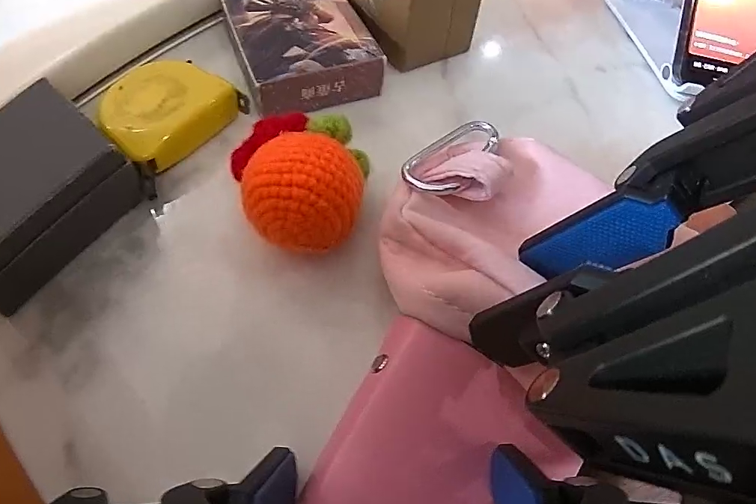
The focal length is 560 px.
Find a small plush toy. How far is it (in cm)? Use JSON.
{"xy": [298, 171], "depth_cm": 16.7}
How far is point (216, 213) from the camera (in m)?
0.204
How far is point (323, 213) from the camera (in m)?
0.173
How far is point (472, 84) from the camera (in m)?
0.248
